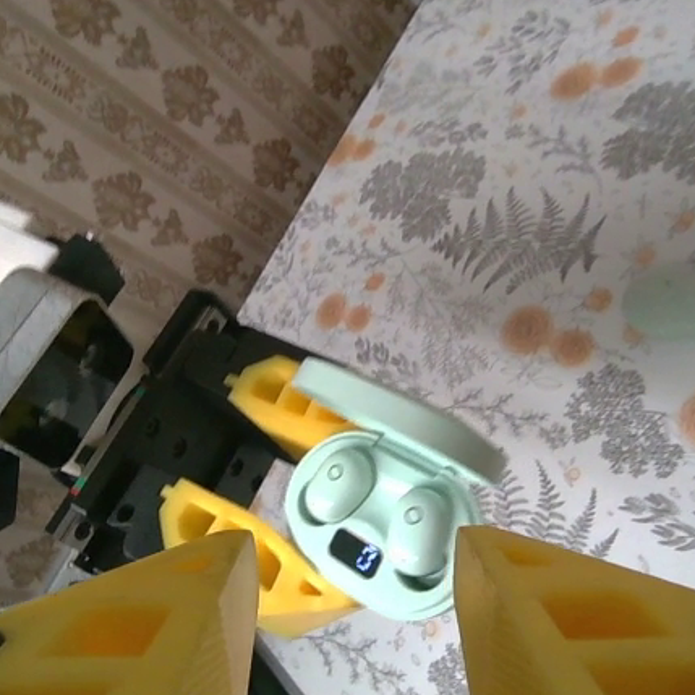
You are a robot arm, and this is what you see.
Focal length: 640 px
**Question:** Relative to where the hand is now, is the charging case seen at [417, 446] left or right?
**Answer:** Right.

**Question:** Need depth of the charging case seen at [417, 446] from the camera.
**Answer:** Roughly 14.3cm.

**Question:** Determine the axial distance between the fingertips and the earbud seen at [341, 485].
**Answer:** Roughly 6.6cm.

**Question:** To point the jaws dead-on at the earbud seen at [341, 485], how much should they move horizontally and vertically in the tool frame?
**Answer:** Left 0.3cm and down 4.2cm.

